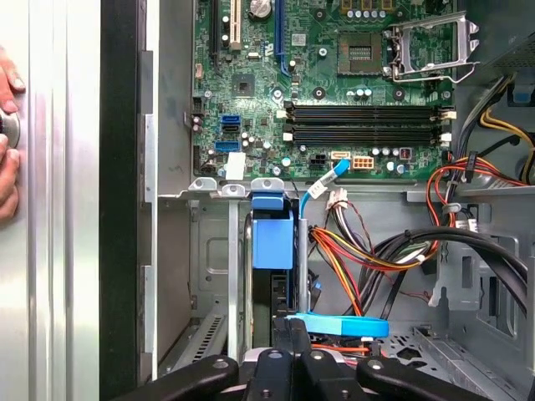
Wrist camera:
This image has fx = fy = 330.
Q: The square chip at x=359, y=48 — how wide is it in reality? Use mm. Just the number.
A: 41
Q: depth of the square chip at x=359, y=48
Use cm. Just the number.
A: 31.3
